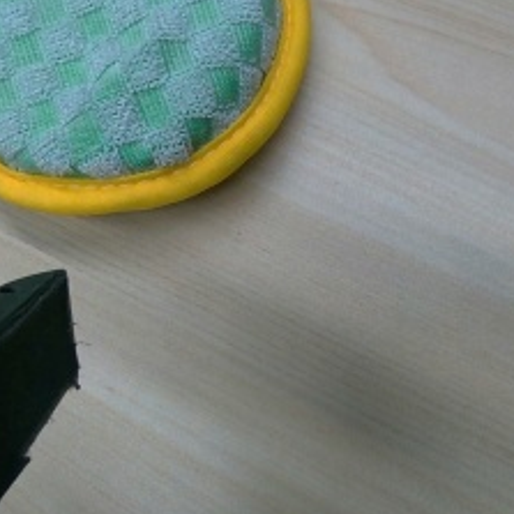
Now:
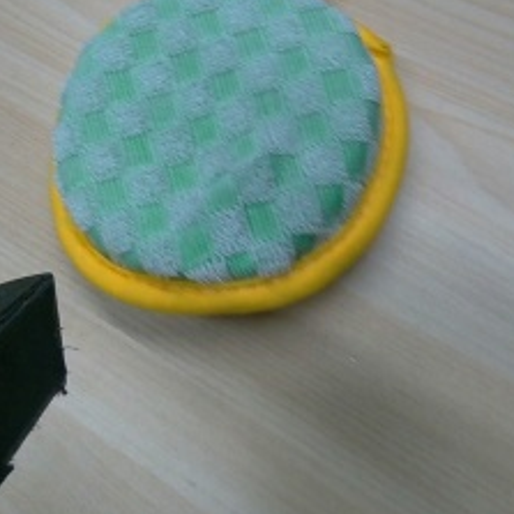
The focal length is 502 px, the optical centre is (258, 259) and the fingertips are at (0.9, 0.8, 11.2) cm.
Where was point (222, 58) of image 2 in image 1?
out of view
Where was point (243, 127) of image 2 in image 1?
[132, 18]
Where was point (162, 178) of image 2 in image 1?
[52, 75]
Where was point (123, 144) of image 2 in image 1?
[10, 44]
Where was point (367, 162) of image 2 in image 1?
[263, 46]
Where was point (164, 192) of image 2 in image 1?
[55, 89]
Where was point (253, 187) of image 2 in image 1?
[142, 73]
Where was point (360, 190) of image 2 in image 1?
[257, 74]
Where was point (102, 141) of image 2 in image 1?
out of view
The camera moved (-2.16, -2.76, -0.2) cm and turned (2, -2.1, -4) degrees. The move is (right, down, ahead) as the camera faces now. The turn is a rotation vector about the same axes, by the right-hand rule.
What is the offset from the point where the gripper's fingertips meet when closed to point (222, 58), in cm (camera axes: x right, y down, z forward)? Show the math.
Same point in image 1: out of view, so can't triangulate
Estimated depth ≈ 15.6 cm
Right of the camera = (x − centre x) × depth / focal length = (222 − 258) × 15.6 / 502 = -1.1 cm
Down from the camera = (y − centre y) × depth / focal length = (58 − 259) × 15.6 / 502 = -6.2 cm
From the fingertips = (right, down, depth) − fingertips = (-1.1, -6.2, 15.6) − (0.9, 0.8, 11.2) = (-2.0, -7.0, 4.4) cm
Between the fingers? no
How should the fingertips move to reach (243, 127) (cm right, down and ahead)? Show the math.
Same point in image 1: (132, 18)
Lens distortion: small
With the camera's turn undone = (132, 18) rotated by (-2, 2.1, 4) degrees = (169, 34)
Parallax in y = 34 − 127 = -93 px
Pixels from centre = 34 − 259 = -225 px
Depth = (focal length × move down − pixels from centre × move ahead) / parallax = (502 × (-2.76) − (-225) × (-0.2)) / (-93) = (-1385.52 − 45) / (-93) = -1430.52 / (-93) = 15.4 cm
Right of the camera = (x − centre x) × depth / focal length = (243 − 258) × 15.4 / 502 = -0.5 cm
Down from the camera = (y − centre y) × depth / focal length = (127 − 259) × 15.4 / 502 = -4.0 cm
From the fingertips = (right, down, depth) − fingertips = (-0.5, -4.0, 15.4) − (0.9, 0.8, 11.2) = (-1.4, -4.8, 4.2) cm
Between the fingers? no
